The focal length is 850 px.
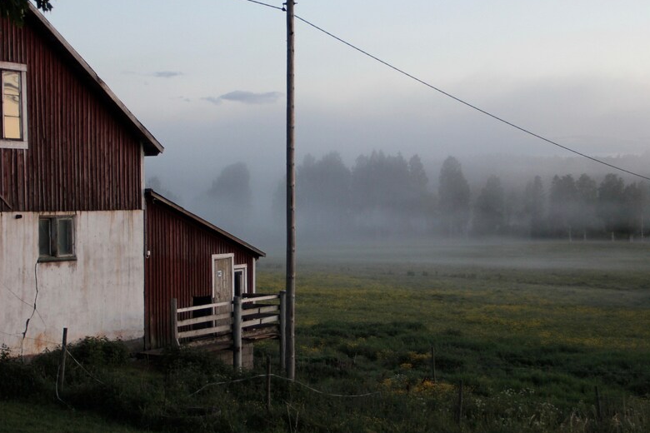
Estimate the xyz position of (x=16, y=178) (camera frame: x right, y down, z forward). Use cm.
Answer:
(-764, -93, 2076)

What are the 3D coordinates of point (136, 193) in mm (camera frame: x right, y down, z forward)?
(-5392, -651, 24150)

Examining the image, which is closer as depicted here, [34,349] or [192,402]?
[192,402]

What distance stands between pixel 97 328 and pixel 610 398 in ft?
46.0

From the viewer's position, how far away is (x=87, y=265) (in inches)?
891

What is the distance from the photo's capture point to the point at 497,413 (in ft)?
64.8

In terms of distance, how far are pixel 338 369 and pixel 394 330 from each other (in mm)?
12073

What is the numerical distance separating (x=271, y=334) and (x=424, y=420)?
31.7 ft

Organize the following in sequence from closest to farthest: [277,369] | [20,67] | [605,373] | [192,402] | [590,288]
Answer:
[192,402], [20,67], [277,369], [605,373], [590,288]

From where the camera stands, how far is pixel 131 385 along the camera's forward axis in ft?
56.0

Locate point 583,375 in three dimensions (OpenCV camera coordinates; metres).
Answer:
(8.59, 5.30, 29.22)

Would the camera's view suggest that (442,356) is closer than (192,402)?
No

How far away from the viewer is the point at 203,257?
2599 cm

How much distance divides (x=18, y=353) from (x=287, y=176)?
8.14m

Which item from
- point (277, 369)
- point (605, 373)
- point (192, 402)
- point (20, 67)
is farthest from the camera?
point (605, 373)

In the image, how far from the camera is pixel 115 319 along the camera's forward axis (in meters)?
23.4

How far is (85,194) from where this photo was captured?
22564 millimetres

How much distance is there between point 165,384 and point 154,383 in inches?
16.6

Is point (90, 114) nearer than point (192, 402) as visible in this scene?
No

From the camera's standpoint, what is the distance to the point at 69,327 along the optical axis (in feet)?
72.2

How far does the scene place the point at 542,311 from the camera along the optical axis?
50564 mm

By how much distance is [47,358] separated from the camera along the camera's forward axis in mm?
20070

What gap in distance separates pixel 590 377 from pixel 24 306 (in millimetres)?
18245
